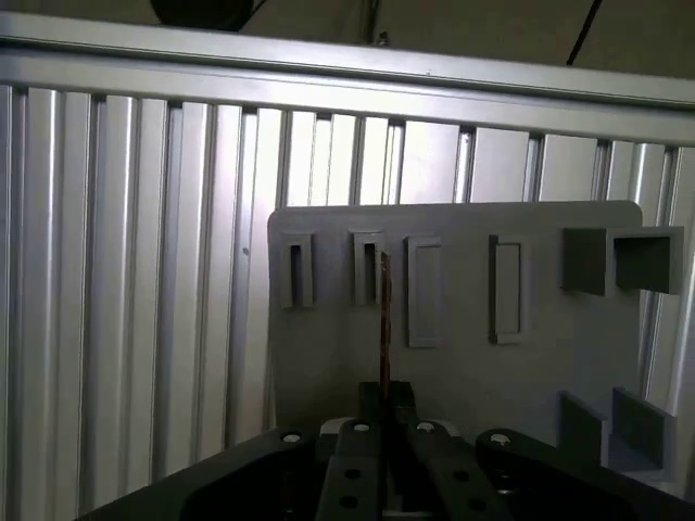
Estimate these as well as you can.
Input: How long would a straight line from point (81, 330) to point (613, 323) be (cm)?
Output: About 29.5 cm.
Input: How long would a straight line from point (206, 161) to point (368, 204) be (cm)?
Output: About 9.0 cm.
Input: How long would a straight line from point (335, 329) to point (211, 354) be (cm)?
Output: About 7.1 cm.
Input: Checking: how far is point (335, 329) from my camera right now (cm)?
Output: About 23.2 cm.
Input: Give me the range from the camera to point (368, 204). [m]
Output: About 0.234 m.
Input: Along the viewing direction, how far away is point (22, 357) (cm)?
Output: About 23.3 cm.
